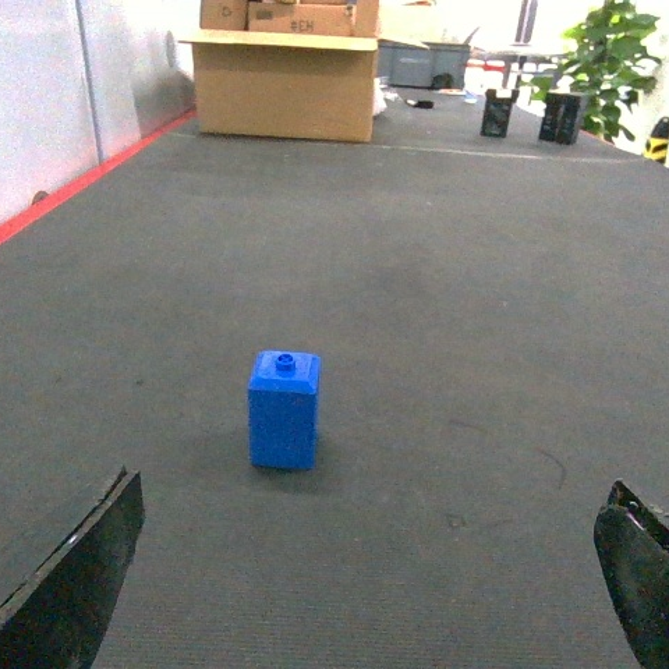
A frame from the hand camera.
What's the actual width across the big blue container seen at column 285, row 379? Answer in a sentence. To fit around the big blue container seen at column 285, row 379, the fingers should spread 4.4 cm.
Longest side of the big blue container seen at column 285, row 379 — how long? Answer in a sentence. The overall length of the big blue container seen at column 285, row 379 works out to 8.2 cm.
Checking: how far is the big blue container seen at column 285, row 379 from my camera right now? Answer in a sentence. Seen from the camera, the big blue container seen at column 285, row 379 lies at a depth of 36.6 cm.
